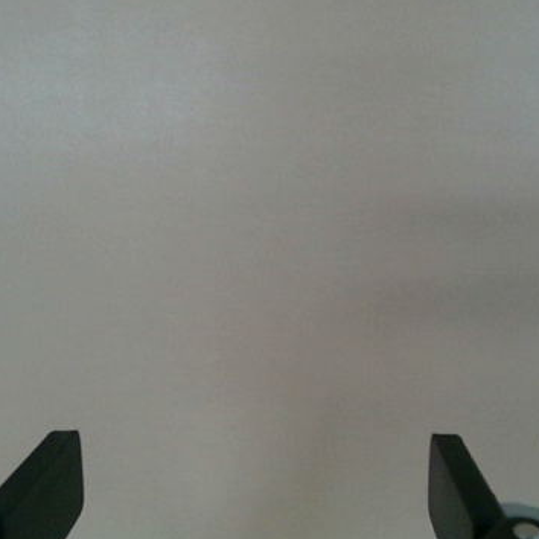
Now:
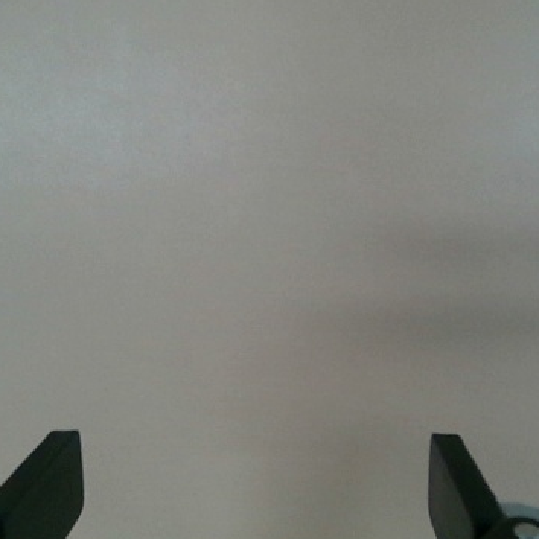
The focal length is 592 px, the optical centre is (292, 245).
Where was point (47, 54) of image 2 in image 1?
[6, 18]
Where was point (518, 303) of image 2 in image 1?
[491, 257]
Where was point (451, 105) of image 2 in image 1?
[418, 57]
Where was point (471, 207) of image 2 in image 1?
[441, 161]
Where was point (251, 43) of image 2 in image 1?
[212, 0]
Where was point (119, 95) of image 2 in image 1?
[80, 58]
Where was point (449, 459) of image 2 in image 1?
on the gripper
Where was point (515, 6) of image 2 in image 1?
out of view
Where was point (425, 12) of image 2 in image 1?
out of view
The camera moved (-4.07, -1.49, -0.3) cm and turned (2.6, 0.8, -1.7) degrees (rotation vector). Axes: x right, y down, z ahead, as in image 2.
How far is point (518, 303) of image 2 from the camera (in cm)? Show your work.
In image 1: (491, 257)
Lens distortion: small
Without the rotation = (491, 257) rotated by (-2.6, -0.8, 1.7) degrees = (481, 290)
Disparity in x = 481 - 518 = -37 px
Pixels from centre = 481 - 292 = 189 px
Depth = (focal length * move right - pixels from centre * move ahead) / disparity = (592 * (-4.07) - 189 * (-0.3)) / (-37) = (-2409.44 - (-56.7)) / (-37) = -2352.74 / (-37) = 63.6 cm
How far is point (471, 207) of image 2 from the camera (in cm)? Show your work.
In image 1: (441, 161)
Lens distortion: small
Without the rotation = (441, 161) rotated by (-2.6, -0.8, 1.7) degrees = (433, 193)
Disparity in x = 433 - 471 = -38 px
Pixels from centre = 433 - 292 = 141 px
Depth = (focal length * move right - pixels from centre * move ahead) / disparity = (592 * (-4.07) - 141 * (-0.3)) / (-38) = (-2409.44 - (-42.3)) / (-38) = -2367.14 / (-38) = 62.3 cm
